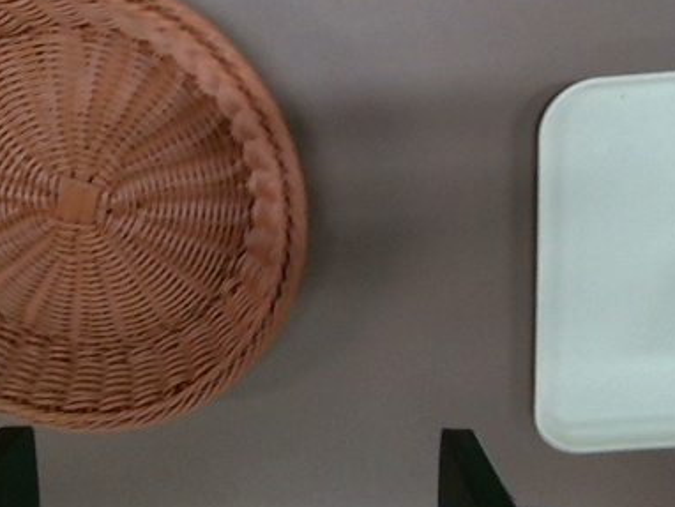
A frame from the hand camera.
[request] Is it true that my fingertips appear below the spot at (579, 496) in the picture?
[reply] No.
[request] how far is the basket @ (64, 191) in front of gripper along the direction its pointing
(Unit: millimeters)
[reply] The basket @ (64, 191): 292 mm.
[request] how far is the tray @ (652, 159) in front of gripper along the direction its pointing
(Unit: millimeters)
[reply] The tray @ (652, 159): 279 mm.
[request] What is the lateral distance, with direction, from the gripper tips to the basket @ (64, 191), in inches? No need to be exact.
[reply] Roughly 5 in left for the basket @ (64, 191).
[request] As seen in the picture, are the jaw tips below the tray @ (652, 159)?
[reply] Yes.
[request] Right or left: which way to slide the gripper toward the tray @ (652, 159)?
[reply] From what I can see, right.
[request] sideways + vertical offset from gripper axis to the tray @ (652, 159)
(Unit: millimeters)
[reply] It's 241 mm right and 43 mm up.
